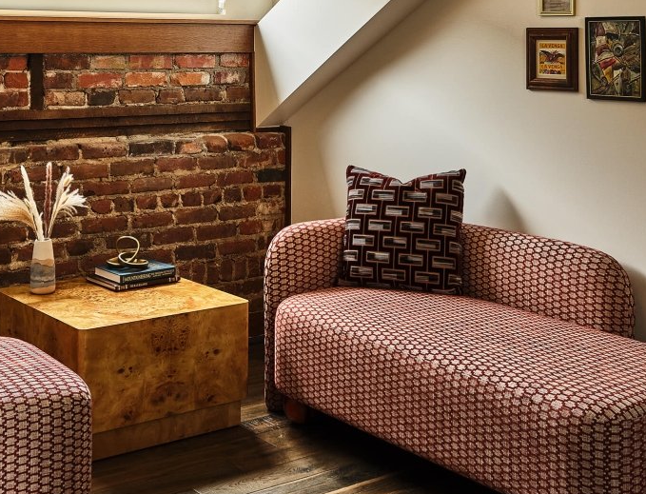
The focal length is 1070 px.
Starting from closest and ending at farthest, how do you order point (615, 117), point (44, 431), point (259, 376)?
1. point (44, 431)
2. point (615, 117)
3. point (259, 376)

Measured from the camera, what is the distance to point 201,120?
454 cm

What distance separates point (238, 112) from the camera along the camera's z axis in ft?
15.3

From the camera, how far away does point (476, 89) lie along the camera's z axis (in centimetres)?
398

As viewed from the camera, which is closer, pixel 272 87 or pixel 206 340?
pixel 206 340

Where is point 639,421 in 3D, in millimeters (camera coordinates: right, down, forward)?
(791, 434, 2768)

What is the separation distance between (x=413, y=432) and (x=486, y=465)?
0.97ft

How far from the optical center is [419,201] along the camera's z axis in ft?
12.5

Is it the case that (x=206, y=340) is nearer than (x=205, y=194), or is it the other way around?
(x=206, y=340)

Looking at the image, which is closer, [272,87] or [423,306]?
[423,306]

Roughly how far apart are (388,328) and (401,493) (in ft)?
1.63

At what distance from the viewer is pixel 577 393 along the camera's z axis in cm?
282

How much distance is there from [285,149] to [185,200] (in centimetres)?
56

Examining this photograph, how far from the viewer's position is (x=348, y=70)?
14.8 feet

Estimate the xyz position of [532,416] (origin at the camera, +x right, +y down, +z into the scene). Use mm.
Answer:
(545, 441, 2870)

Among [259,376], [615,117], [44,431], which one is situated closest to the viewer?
[44,431]

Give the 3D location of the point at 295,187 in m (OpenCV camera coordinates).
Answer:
(-0.13, -0.27, 4.83)

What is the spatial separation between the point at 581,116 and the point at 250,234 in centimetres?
167

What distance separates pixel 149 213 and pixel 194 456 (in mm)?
1250

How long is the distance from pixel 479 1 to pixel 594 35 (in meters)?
0.52

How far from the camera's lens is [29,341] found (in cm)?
367

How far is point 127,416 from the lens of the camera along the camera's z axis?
3501mm

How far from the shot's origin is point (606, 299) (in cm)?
345
